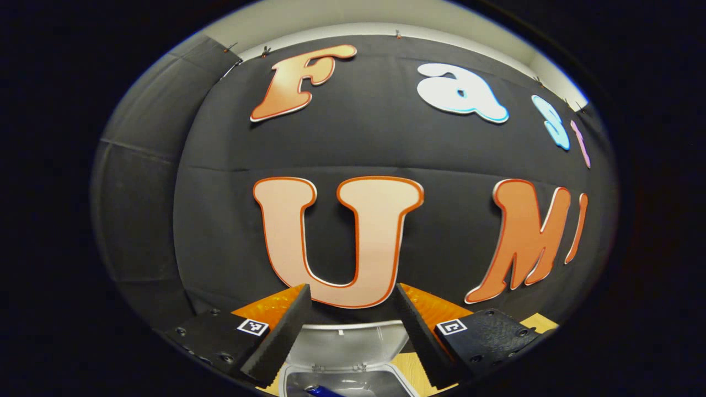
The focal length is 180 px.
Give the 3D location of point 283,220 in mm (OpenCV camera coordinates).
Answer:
(-144, 47, 339)

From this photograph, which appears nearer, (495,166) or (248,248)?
(495,166)

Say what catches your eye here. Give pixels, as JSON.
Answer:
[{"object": "open bin", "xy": [347, 380]}]

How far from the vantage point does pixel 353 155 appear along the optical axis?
319 mm

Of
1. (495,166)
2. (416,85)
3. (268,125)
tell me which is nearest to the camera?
(495,166)

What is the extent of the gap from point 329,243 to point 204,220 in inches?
13.65

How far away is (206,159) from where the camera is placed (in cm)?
35.1

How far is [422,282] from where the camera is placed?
288 mm

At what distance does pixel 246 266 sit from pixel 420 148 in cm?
50.3

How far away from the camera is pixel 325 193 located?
32.4 cm

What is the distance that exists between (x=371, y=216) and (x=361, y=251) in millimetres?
73

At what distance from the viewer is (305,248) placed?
33.3 cm

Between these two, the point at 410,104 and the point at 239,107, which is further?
the point at 239,107

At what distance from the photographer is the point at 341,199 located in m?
0.30

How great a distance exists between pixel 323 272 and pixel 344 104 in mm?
407

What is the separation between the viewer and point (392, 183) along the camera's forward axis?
275 mm

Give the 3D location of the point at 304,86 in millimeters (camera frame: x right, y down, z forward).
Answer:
(-125, -335, 351)

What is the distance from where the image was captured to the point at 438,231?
0.927ft
